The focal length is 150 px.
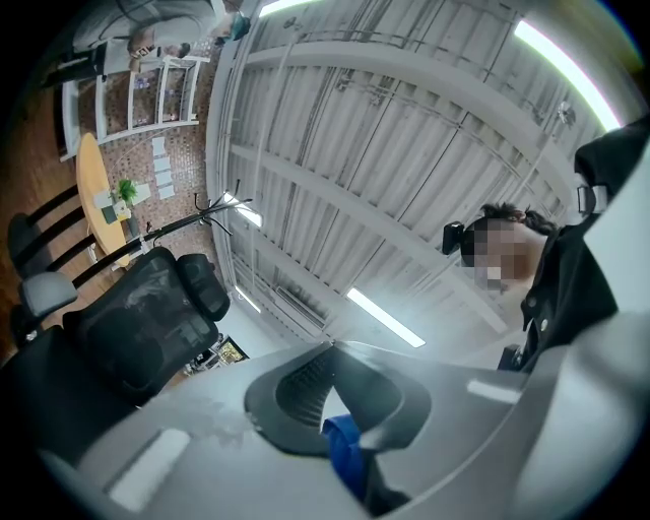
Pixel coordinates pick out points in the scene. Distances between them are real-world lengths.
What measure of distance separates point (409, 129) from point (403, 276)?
172.5cm

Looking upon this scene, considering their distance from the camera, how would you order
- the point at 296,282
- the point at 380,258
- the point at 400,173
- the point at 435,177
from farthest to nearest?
1. the point at 296,282
2. the point at 380,258
3. the point at 400,173
4. the point at 435,177

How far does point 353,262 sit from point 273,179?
1817 mm

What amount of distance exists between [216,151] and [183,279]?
9.494 feet

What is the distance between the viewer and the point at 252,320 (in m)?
3.66

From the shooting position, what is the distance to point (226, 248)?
10.170 feet

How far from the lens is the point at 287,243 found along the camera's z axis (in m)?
2.71

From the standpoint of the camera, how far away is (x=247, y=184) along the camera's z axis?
238.5 cm

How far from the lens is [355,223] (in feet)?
6.37

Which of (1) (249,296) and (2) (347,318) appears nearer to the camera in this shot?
(2) (347,318)

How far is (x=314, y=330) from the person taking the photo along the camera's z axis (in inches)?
121.81

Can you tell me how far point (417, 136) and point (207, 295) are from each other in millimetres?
2069

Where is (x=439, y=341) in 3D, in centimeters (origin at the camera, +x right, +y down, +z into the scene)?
(187.9, 135.2, 201.9)

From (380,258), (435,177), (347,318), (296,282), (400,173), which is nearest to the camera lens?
(435,177)

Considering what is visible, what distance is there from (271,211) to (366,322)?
2.57 m

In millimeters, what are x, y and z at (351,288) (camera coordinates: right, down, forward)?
(300, 329, 1720)

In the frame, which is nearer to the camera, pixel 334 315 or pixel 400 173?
pixel 400 173

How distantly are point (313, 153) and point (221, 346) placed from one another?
4458 mm

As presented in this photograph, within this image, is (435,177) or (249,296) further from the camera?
(249,296)

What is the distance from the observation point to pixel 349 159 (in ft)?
5.26

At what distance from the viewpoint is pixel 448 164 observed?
1102mm

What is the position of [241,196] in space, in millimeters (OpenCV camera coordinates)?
(-1617, -1225, 2599)

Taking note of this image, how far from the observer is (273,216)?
8.442 feet
